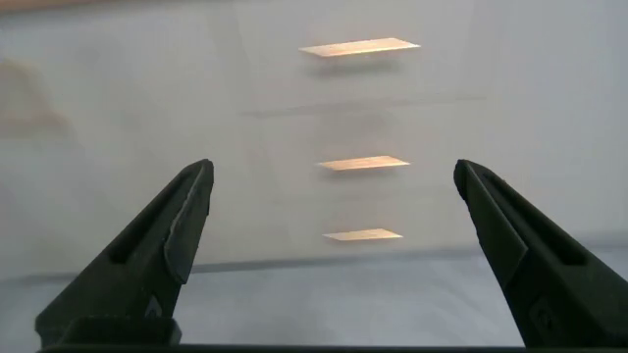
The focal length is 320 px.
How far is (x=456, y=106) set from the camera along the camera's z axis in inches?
23.77

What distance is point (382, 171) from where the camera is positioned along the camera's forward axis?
706 mm

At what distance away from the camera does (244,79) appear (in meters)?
0.552

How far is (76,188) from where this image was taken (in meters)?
0.698

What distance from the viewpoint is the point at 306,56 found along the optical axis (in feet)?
1.731

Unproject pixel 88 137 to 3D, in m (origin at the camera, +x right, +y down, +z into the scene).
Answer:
(-0.432, -0.072, 0.613)

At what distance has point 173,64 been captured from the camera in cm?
52.6

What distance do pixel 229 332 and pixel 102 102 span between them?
0.583 meters

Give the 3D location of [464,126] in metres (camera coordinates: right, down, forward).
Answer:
(0.299, -0.098, 0.636)

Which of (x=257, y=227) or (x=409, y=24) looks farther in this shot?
(x=257, y=227)

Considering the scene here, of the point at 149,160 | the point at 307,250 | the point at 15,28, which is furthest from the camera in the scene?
the point at 307,250

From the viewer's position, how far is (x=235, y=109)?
1.931ft

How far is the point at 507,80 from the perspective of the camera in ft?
1.887

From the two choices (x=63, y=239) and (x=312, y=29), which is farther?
(x=63, y=239)

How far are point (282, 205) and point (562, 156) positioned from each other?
0.638m

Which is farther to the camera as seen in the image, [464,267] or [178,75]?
[464,267]

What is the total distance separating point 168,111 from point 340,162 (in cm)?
34.9

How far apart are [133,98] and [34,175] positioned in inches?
12.54

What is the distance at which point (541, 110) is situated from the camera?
0.620m

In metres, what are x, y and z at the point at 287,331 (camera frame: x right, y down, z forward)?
(-0.062, 0.376, 0.768)

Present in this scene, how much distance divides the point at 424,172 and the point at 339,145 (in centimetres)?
21.1

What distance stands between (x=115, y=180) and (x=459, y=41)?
0.725 metres

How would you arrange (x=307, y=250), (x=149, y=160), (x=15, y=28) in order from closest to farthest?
1. (x=15, y=28)
2. (x=149, y=160)
3. (x=307, y=250)
